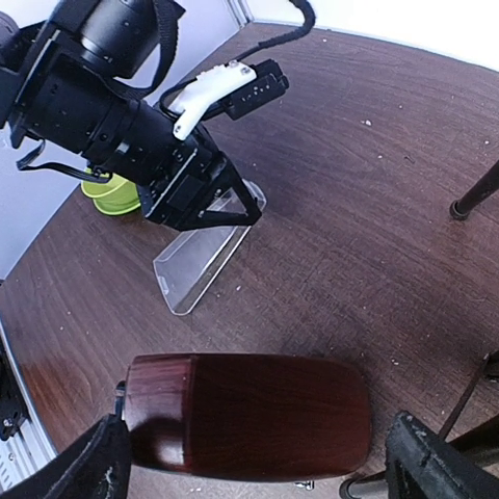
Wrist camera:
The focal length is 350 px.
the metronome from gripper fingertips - 18 millimeters.
